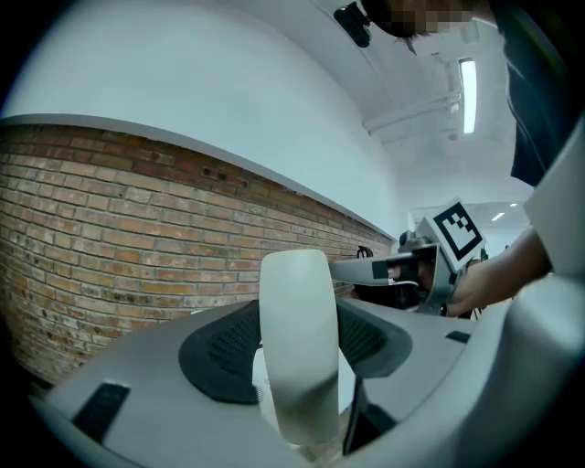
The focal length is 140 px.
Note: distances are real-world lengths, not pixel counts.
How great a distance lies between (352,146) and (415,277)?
1457 millimetres

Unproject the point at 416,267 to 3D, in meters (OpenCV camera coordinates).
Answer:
(0.132, 0.037, 0.118)

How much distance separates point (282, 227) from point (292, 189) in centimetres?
25.2

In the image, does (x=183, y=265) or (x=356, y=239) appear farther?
(x=356, y=239)

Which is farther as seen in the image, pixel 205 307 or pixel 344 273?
pixel 205 307

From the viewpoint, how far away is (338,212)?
3.903 feet

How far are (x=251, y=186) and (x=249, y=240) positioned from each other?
285mm

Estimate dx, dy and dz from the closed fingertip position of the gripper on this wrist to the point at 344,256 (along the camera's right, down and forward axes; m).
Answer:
(0.460, 0.164, 1.140)

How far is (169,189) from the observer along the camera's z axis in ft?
1.436

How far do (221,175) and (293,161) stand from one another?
0.373m

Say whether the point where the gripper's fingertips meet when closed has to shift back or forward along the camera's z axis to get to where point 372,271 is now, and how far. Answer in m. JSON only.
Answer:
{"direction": "forward", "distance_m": 0.025}

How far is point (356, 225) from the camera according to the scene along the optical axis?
1.429 m

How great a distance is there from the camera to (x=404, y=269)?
0.122 metres

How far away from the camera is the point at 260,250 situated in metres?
0.713

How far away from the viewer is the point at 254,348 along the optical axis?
0.245ft

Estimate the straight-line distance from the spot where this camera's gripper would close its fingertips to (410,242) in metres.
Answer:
0.146

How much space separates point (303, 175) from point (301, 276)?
73.9 cm

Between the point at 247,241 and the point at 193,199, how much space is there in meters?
0.315

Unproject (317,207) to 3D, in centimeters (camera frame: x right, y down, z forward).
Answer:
(17.3, -19.7, 101.0)

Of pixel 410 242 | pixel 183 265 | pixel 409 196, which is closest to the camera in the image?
pixel 410 242

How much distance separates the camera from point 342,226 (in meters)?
1.229

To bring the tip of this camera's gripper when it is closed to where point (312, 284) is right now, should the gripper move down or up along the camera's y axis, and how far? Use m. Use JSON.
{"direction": "up", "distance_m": 0.022}

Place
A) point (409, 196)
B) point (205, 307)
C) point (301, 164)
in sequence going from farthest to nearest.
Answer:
point (409, 196)
point (301, 164)
point (205, 307)

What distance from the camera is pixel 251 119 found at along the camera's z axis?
0.521 meters

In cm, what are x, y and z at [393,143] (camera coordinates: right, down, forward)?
(182.5, -165.3, 195.9)

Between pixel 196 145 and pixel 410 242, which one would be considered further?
pixel 196 145

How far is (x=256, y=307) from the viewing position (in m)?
0.080
